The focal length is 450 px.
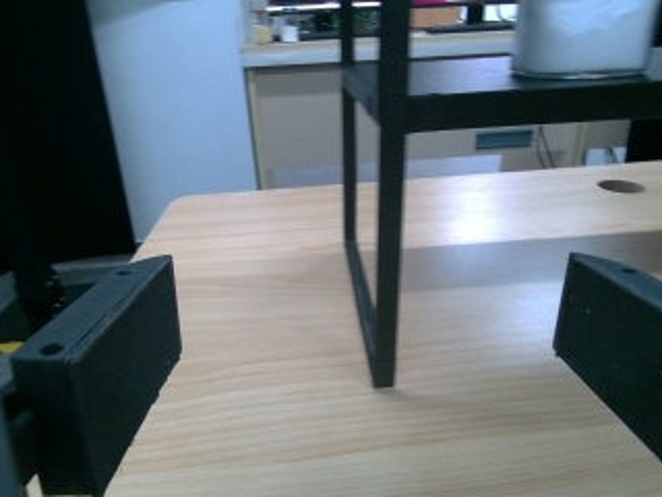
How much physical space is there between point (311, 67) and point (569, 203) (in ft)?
4.000

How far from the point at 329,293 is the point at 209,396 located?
141 millimetres

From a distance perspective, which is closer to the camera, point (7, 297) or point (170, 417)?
point (170, 417)

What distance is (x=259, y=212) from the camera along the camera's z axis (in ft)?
1.873

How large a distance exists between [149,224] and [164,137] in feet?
1.131

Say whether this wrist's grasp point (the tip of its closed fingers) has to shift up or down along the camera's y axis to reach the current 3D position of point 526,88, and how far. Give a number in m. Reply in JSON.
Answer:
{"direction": "up", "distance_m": 0.083}

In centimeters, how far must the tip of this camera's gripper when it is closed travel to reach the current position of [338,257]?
32.8

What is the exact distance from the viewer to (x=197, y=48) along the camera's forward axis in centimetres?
148.4

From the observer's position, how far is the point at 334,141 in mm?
1685

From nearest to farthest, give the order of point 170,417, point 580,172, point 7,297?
1. point 170,417
2. point 580,172
3. point 7,297

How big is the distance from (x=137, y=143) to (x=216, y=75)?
374mm

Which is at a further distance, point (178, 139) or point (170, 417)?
point (178, 139)

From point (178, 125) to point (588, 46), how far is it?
154.2 cm

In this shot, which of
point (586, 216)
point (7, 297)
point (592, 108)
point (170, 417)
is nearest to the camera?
point (592, 108)

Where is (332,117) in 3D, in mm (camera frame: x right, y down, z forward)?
(2, -480, 1644)

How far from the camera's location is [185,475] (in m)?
0.224

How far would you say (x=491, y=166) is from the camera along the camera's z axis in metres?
1.793

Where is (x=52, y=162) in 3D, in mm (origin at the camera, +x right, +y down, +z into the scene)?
(-874, -269, 1377)

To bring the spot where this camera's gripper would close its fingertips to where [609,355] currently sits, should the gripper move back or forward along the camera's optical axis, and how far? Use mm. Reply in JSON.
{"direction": "back", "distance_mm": 27}

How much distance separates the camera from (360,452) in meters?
0.233

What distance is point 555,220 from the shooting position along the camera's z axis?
504mm

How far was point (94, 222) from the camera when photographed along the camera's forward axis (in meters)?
1.490

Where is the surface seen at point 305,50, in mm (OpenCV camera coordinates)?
(-88, -664, 1504)

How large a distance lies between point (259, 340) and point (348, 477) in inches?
5.05

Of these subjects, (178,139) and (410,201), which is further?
(178,139)

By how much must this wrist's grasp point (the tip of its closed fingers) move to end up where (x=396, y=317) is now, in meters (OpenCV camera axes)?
(0.029, 0.031, 0.137)

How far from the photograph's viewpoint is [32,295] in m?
1.366
